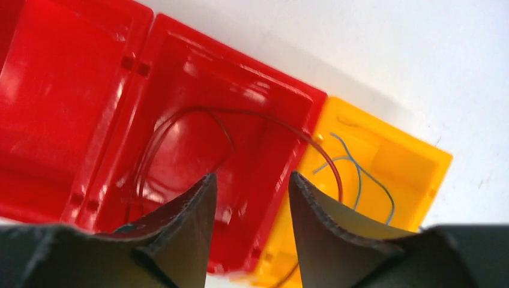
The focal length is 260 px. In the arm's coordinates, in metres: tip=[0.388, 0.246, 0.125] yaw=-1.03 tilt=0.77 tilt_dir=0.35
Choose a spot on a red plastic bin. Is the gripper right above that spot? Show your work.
Red plastic bin: pixel (240, 69)
Where the gripper would land: (235, 151)
Error right in the picture ~ -0.003 m
Error up in the picture ~ 0.065 m
Picture right, in the arm's axes = (cos(yaw), sin(yaw)) = (cos(-1.03), sin(-1.03)) = (0.515, -0.857)
Picture up, in the arm's axes = (-sin(yaw), cos(yaw)) = (0.857, 0.515)
Move = error right * picture right + error up * picture up = -0.003 * (0.515, -0.857) + 0.065 * (0.857, 0.515) = (0.054, 0.036) m
Target = tip + move = (0.388, 0.246) + (0.054, 0.036) = (0.442, 0.282) m
Distance to move = sqrt(0.054**2 + 0.036**2) = 0.065 m
Lined up (within 0.02 m)? 0.065 >= 0.02, so no
